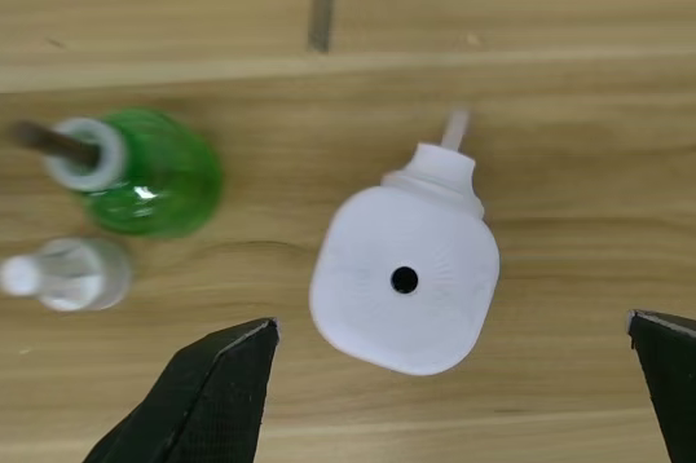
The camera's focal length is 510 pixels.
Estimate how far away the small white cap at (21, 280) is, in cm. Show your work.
Actual size ≈ 1.3 cm
Edge pixels: (21, 256), (21, 295)
Size in pixels = 295 − 256 = 39 px
Depth = focal length × actual size ÷ size in pixels = 510 × 1.3 ÷ 39 = 17.0 cm
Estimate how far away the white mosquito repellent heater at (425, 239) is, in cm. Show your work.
Actual size ≈ 5.3 cm
Edge pixels: (339, 209), (499, 266)
Size in pixels = √((499 − 339)² + (266 − 209)²) = 170 px
Depth = focal length × actual size ÷ size in pixels = 510 × 5.3 ÷ 170 = 15.9 cm
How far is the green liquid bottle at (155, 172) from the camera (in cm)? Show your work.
Actual size ≈ 5.8 cm
Edge pixels: (49, 172), (220, 172)
Size in pixels = 220 − 49 = 171 px
Depth = focal length × actual size ÷ size in pixels = 510 × 5.8 ÷ 171 = 17.3 cm
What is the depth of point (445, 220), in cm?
15.5
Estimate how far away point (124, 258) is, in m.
0.201
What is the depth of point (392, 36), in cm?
20.2
